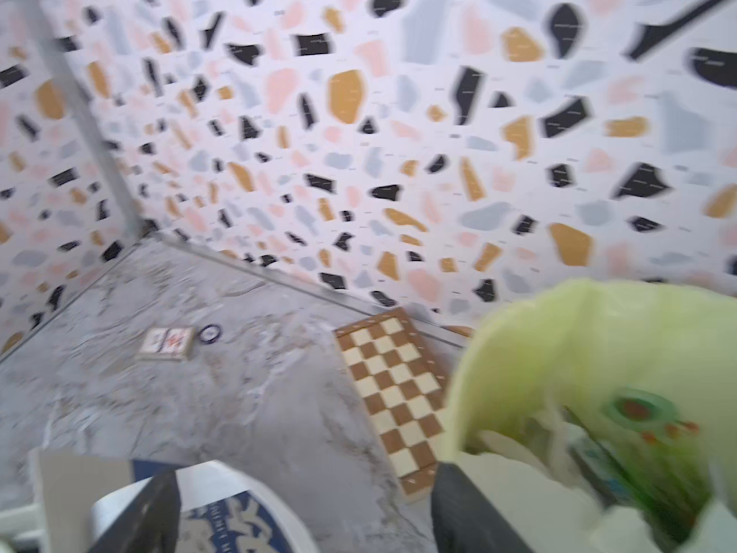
Is the spot at pixel (335, 236) farther from the camera than the spot at pixel (575, 175), or is it the other way around?
=> spot at pixel (335, 236)
Is the spot at pixel (522, 66) farther from the camera than the spot at pixel (606, 375), or is it the other way around?
=> spot at pixel (522, 66)
Is the spot at pixel (201, 488) farther from the camera than the spot at pixel (102, 104), or is it the other way around?
=> spot at pixel (102, 104)
Tell me how far it is between the spot at pixel (201, 488) and the spot at pixel (606, 375). In mm, please. Number only.
=> 316
